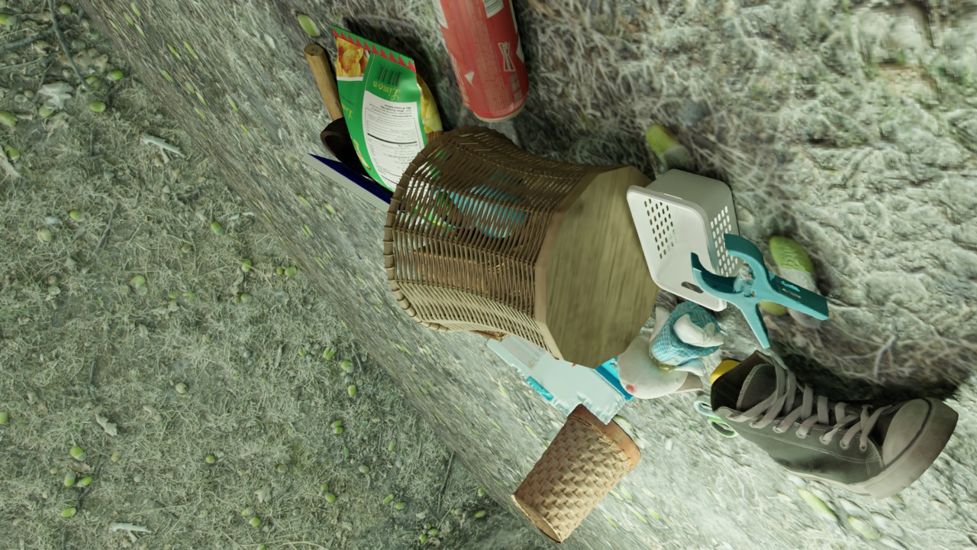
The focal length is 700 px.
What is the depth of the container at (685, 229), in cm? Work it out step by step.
Edges: (685, 171), (685, 299)
Real size ≈ 11.5 cm
Size in pixels = 299 - 171 = 128 px
Depth = focal length * real size / size in pixels = 700 * 11.5 / 128 = 62.9 cm
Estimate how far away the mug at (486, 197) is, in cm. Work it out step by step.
Edges: (428, 167), (524, 199)
Real size ≈ 12.3 cm
Size in pixels = sqrt((524 - 428)^2 + (199 - 167)^2) = 101 px
Depth = focal length * real size / size in pixels = 700 * 12.3 / 101 = 85.2 cm
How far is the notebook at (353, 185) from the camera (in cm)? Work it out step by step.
Edges: (306, 154), (389, 207)
Real size ≈ 15.0 cm
Size in pixels = sqrt((389 - 306)^2 + (207 - 154)^2) = 98 px
Depth = focal length * real size / size in pixels = 700 * 15.0 / 98 = 107.1 cm
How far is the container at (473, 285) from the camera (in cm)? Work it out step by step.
Edges: (398, 286), (544, 286)
Real size ≈ 20.2 cm
Size in pixels = 544 - 398 = 146 px
Depth = focal length * real size / size in pixels = 700 * 20.2 / 146 = 96.8 cm
